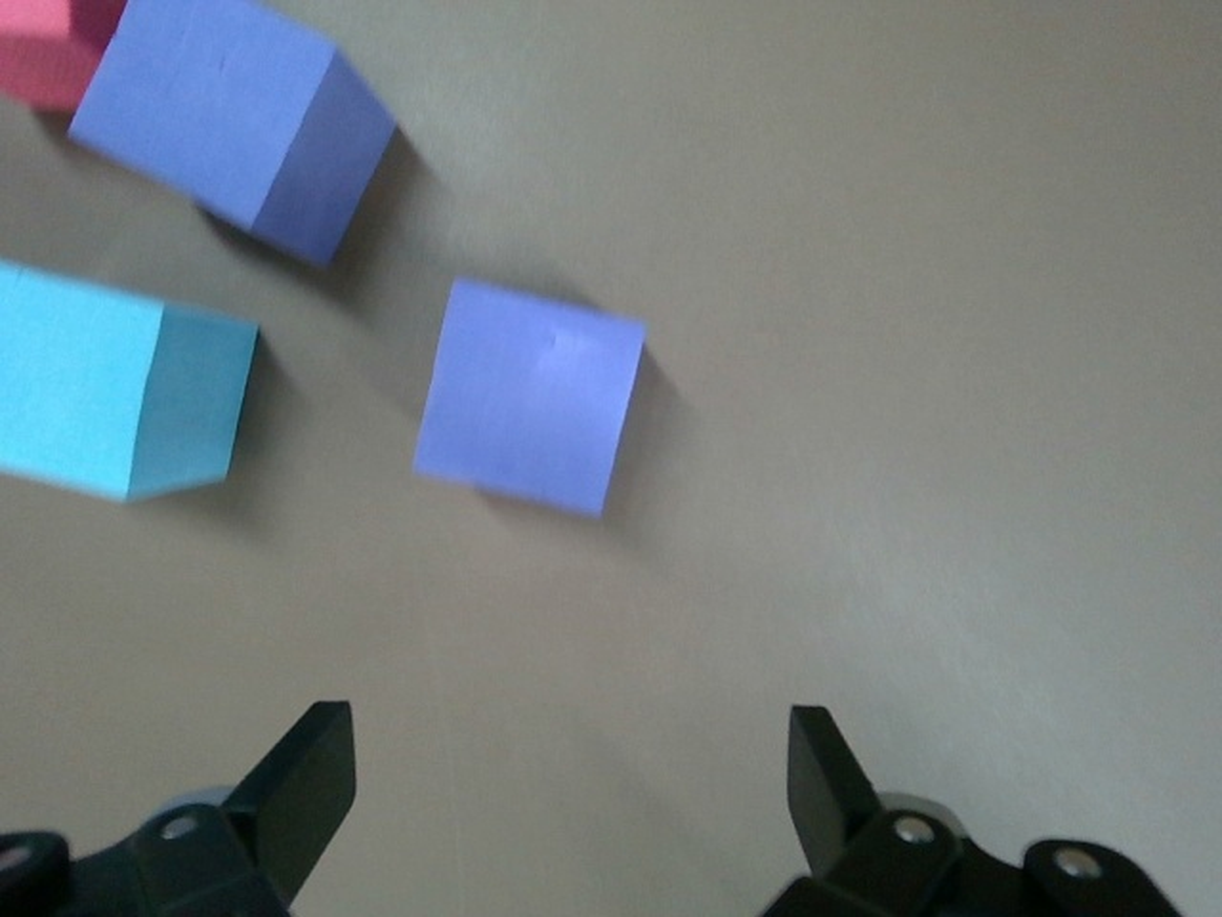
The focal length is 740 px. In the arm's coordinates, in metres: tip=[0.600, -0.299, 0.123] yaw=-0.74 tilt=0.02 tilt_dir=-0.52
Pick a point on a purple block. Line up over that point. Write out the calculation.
Purple block: pixel (531, 373)
Spot straight below the gripper: (584, 598)
Offset right in the picture ≈ -0.012 m
Offset up in the picture ≈ 0.085 m
Picture right, in the arm's axes = (cos(yaw), sin(yaw)) = (cos(-0.74), sin(-0.74)) = (0.738, -0.674)
Picture up, in the arm's axes = (-sin(yaw), cos(yaw)) = (0.674, 0.738)
Move = offset right × picture right + offset up × picture up = -0.012 × (0.738, -0.674) + 0.085 × (0.674, 0.738) = (0.048, 0.071) m
New position = tip + move = (0.600, -0.299) + (0.048, 0.071) = (0.648, -0.228) m
Length of the move = √(0.048² + 0.071²) = 0.086 m
Lined up already (within 0.02 m)? 0.086 ≥ 0.02, so no
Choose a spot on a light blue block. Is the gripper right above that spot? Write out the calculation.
Light blue block: pixel (121, 383)
Spot straight below the gripper: (584, 598)
Offset right in the picture ≈ -0.137 m
Offset up in the picture ≈ 0.085 m
Picture right, in the arm's axes = (cos(yaw), sin(yaw)) = (cos(-0.74), sin(-0.74)) = (0.738, -0.674)
Picture up, in the arm's axes = (-sin(yaw), cos(yaw)) = (0.674, 0.738)
Move = offset right × picture right + offset up × picture up = -0.137 × (0.738, -0.674) + 0.085 × (0.674, 0.738) = (-0.044, 0.155) m
New position = tip + move = (0.600, -0.299) + (-0.044, 0.155) = (0.556, -0.144) m
Length of the move = √((-0.044)² + 0.155²) = 0.161 m
Lined up (within 0.02 m)? 0.161 ≥ 0.02, so no
